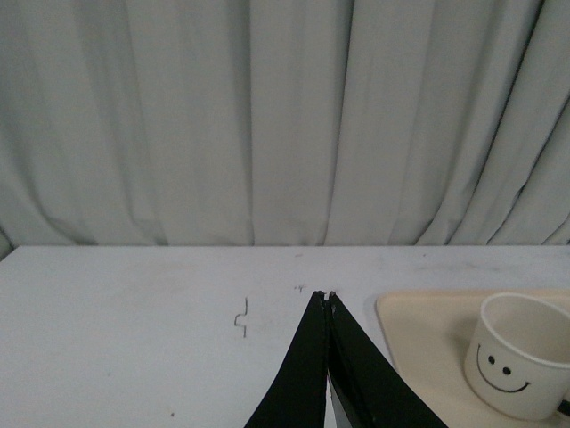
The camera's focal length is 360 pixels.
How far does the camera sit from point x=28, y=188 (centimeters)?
Somewhere near 52.6 cm.
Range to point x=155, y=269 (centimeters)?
54.6 cm.
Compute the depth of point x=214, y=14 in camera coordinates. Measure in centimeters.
About 40.6 cm from the camera.
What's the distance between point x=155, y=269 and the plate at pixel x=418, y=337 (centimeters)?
Roughly 38.6 cm.
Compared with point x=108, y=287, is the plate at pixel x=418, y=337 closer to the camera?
Yes.
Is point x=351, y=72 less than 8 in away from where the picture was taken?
No.
